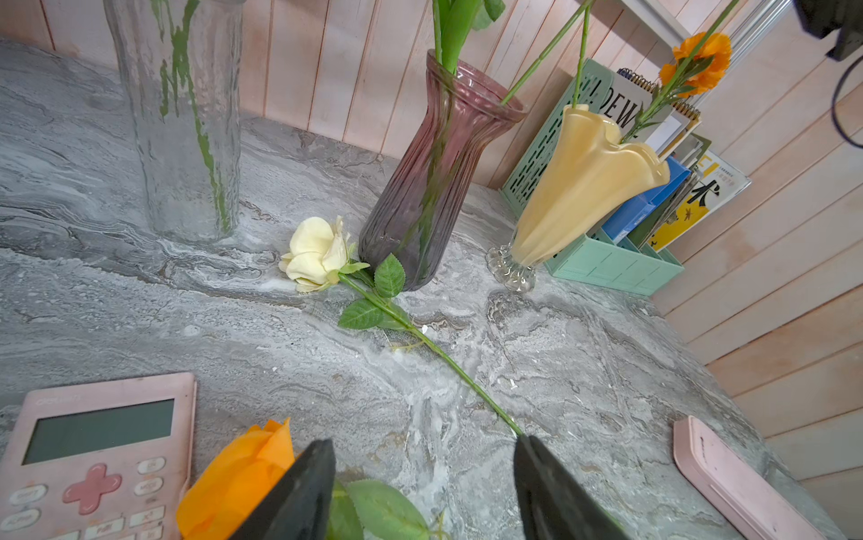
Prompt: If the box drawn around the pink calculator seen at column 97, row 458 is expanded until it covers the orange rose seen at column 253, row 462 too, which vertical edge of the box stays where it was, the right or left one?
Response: Left.

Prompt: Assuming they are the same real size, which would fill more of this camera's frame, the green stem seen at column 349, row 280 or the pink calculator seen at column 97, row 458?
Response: The pink calculator.

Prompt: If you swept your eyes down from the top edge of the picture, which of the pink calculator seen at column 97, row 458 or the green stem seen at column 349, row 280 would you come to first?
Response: The green stem.

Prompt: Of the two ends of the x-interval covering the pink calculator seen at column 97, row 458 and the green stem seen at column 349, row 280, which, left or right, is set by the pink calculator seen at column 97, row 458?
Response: Left.

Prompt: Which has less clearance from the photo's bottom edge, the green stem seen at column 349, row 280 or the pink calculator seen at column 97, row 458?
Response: The pink calculator.

